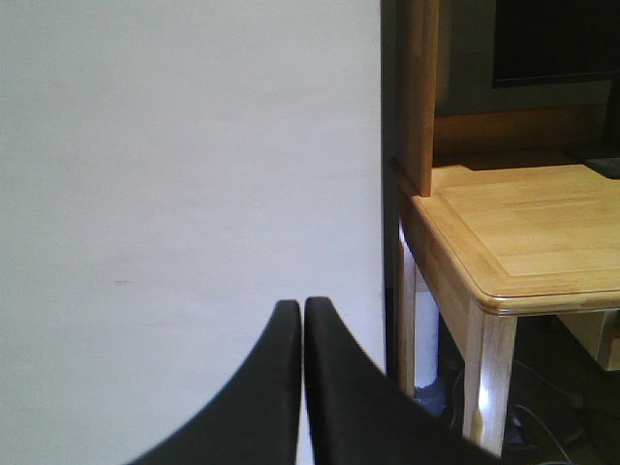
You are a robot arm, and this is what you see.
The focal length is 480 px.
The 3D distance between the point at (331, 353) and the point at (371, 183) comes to 27.0 in.
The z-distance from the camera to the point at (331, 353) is 3.5 in.
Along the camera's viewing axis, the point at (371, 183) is 30.1 in out.
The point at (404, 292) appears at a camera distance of 38.9 in.
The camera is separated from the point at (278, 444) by 2.4 in.
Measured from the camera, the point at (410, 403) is 2.9 in away.
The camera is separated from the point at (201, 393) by 36.2 in.
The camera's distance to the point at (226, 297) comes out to 33.1 in.
